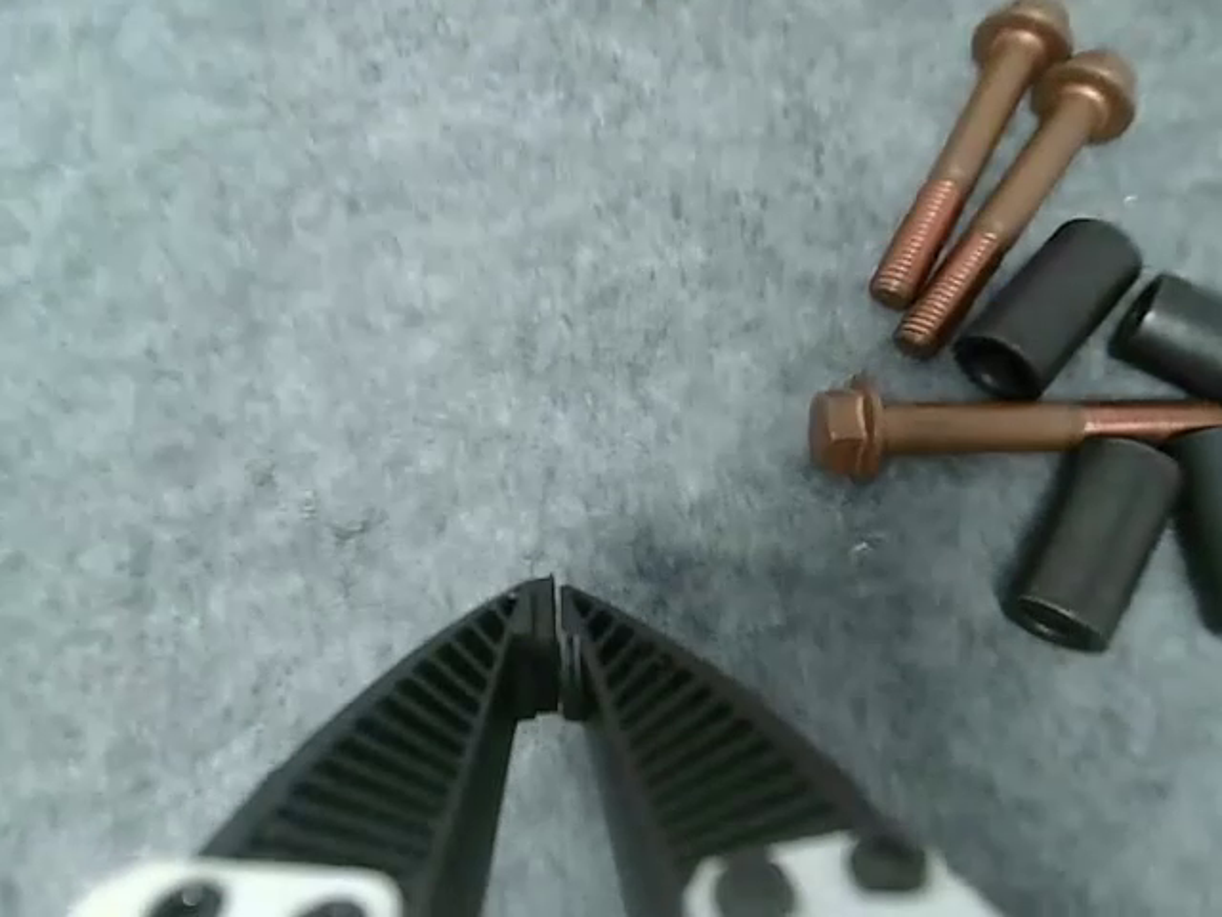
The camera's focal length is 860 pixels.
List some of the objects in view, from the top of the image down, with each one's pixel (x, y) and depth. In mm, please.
- copper bolt: [1016, 42], 182 mm
- copper bolt: [1087, 98], 176 mm
- copper bolt: [852, 430], 154 mm

